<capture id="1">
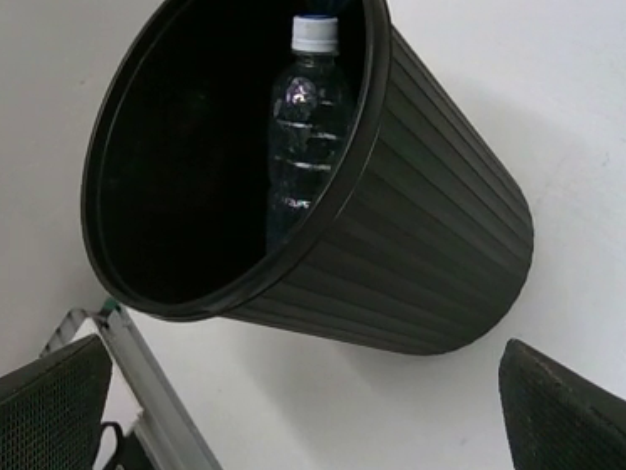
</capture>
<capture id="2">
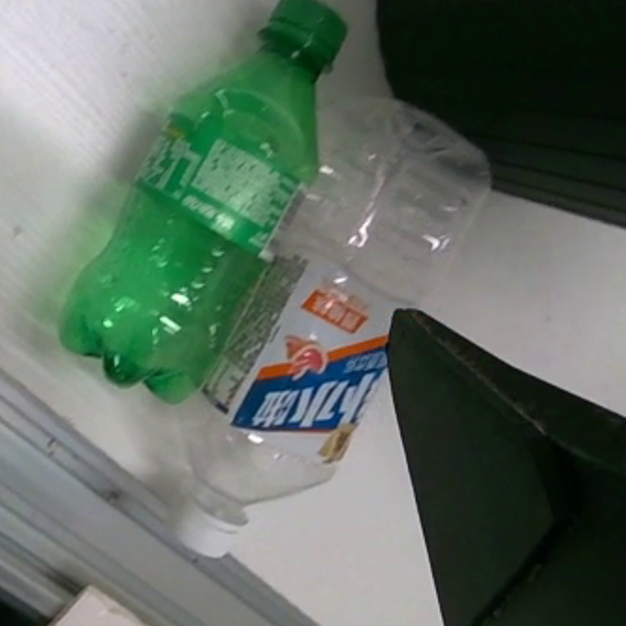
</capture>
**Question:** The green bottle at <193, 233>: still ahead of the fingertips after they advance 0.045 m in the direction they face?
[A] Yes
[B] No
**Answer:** [A]

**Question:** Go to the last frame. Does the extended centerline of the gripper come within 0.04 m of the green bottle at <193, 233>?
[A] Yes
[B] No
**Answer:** [B]

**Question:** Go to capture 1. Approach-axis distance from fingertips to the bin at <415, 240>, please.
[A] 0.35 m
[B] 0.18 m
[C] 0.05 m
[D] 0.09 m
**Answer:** [B]

